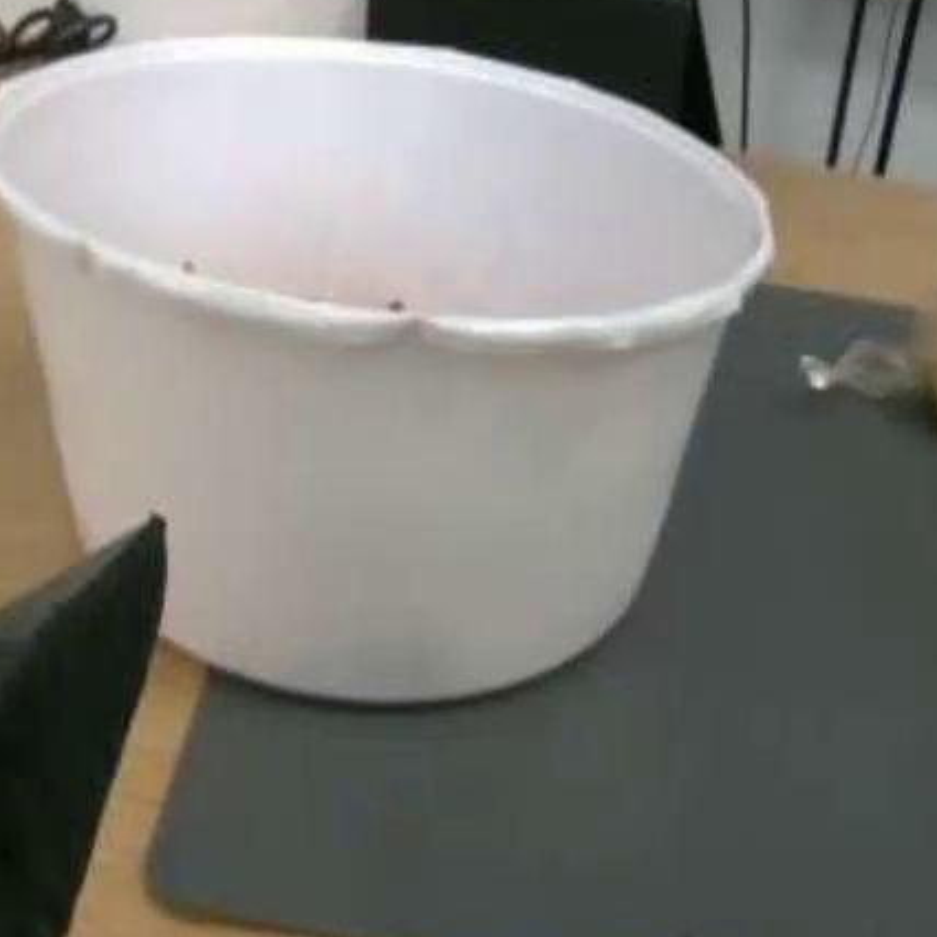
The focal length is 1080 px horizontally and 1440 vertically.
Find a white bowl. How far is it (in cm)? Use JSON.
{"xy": [393, 389], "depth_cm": 24.5}
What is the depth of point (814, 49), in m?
2.965
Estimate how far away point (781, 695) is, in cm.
32.7
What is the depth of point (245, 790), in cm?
27.3
